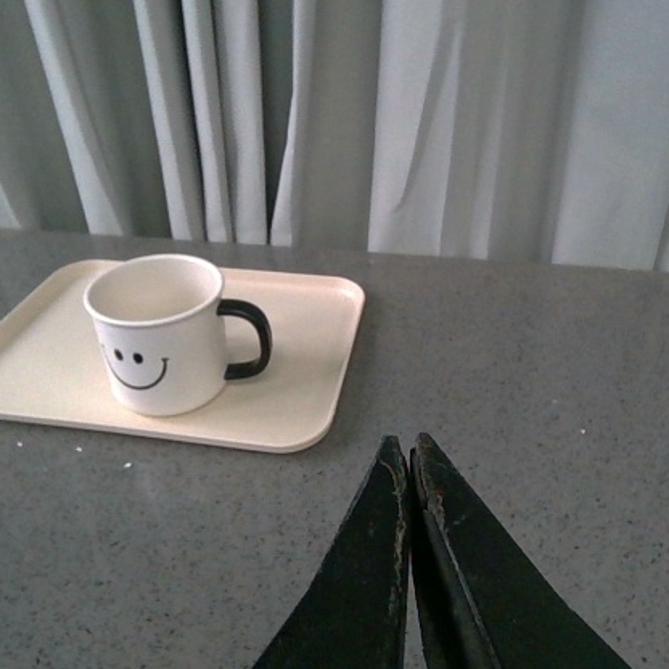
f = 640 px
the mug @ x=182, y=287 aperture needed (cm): 10.6
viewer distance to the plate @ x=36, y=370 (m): 0.516
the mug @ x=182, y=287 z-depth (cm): 49.2
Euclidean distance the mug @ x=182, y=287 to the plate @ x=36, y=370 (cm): 14.4
